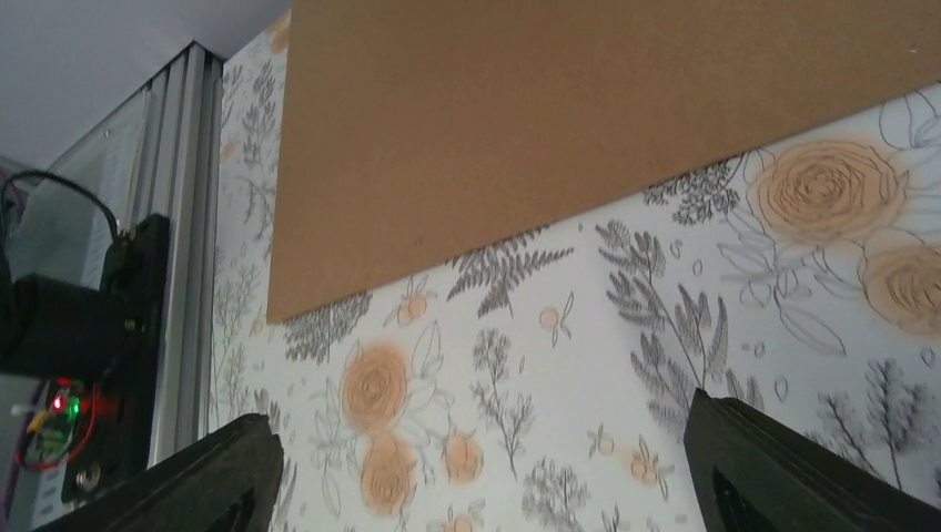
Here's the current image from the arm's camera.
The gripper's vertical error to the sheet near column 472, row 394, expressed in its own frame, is 6 centimeters down.
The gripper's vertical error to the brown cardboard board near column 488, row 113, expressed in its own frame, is 4 centimeters up.
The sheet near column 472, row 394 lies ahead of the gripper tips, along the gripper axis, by 9 centimeters.
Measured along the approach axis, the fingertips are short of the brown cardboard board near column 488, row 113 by 18 centimeters.
